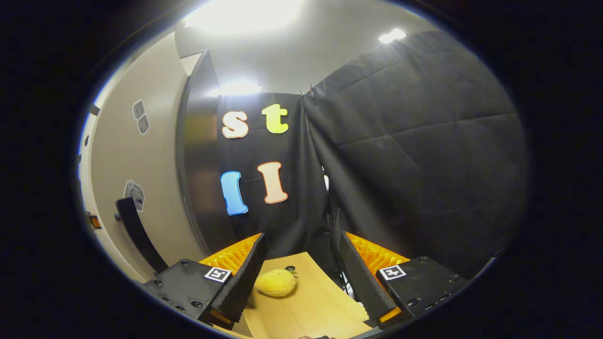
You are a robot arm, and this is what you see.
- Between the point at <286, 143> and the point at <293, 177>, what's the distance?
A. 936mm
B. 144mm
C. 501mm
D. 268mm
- D
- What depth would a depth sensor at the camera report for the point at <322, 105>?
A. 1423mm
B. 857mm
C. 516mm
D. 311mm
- B
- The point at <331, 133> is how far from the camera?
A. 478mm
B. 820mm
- B
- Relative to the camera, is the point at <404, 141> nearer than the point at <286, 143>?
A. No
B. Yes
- B
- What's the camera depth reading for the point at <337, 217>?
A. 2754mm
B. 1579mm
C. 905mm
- C
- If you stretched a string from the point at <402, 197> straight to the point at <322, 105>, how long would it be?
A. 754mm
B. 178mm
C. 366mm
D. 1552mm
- A
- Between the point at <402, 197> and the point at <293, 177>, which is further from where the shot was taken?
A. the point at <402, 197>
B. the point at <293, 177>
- B
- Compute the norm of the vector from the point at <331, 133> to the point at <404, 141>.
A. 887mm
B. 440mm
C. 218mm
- B
